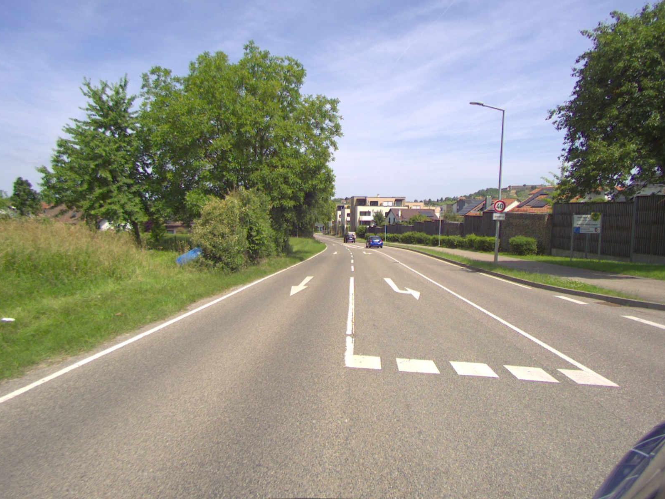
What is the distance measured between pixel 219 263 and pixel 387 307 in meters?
6.54

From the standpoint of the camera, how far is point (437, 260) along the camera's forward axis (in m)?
26.2

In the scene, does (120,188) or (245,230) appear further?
(120,188)

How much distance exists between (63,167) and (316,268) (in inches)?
607

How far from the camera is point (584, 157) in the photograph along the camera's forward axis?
1661cm

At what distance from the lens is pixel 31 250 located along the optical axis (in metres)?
7.40

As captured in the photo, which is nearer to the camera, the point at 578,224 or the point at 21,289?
the point at 21,289

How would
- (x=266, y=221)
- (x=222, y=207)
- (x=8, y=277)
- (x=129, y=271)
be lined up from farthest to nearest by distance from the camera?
(x=266, y=221) > (x=222, y=207) > (x=129, y=271) > (x=8, y=277)

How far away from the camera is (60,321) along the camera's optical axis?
19.2 ft

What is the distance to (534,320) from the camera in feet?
25.9

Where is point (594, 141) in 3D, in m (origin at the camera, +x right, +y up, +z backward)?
(9.20, 3.68, -15.02)

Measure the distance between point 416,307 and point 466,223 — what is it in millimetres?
40103

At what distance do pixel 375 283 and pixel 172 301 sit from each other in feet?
21.7

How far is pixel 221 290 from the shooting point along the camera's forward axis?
10505mm

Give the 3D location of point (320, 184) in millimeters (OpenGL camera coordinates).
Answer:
(-663, 3265, -21381)

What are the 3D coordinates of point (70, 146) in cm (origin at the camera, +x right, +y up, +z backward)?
(-1494, 567, -2271)

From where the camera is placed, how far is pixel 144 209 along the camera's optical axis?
2151 cm

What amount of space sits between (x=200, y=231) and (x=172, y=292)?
5.16 meters

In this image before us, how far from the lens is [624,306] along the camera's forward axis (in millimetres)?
10100

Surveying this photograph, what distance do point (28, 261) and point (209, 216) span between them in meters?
7.28

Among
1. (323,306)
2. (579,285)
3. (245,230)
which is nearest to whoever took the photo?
(323,306)

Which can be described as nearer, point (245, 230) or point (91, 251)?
point (91, 251)

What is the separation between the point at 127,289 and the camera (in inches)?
343
